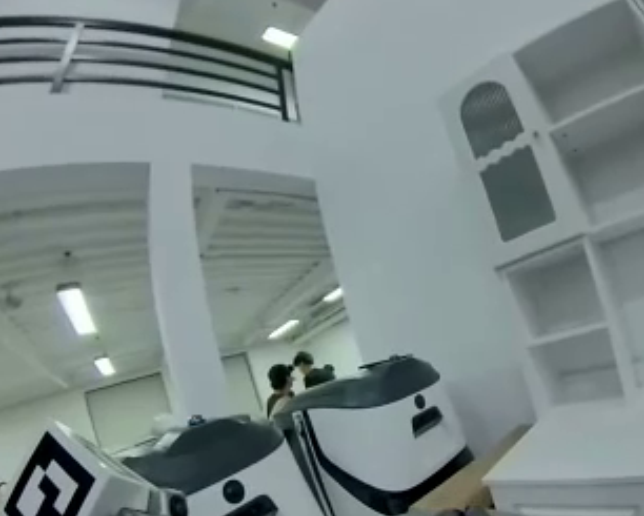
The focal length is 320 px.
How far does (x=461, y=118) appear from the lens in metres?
1.053

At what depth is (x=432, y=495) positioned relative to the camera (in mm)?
697

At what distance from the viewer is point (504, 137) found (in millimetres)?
911

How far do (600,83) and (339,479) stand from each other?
1.691 meters

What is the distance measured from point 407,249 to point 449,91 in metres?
0.763

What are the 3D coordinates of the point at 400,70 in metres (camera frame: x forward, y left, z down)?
(1.714, -0.349, -1.041)

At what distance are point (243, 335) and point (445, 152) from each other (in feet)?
16.851

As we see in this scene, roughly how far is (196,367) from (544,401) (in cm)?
153.9

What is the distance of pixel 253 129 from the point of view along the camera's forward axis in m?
2.348

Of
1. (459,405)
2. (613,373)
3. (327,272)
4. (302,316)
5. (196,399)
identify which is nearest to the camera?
(613,373)

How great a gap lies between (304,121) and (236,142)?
0.601 m

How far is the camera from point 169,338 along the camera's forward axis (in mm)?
1593

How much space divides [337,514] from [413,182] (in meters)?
1.508

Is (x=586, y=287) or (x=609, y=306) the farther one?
(x=586, y=287)

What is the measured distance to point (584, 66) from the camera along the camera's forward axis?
0.878 metres

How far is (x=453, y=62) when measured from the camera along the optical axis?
1.415 metres

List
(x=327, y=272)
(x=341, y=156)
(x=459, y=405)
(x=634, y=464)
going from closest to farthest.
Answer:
(x=634, y=464)
(x=459, y=405)
(x=341, y=156)
(x=327, y=272)

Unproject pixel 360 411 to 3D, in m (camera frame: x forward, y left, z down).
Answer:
(0.966, -0.100, 0.490)

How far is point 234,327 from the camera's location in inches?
226.99

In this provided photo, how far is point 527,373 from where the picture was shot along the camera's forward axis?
2.634 ft

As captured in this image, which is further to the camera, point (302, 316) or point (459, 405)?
point (302, 316)

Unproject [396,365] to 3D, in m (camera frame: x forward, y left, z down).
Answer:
(1.087, -0.251, 0.380)

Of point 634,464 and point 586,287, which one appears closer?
point 634,464
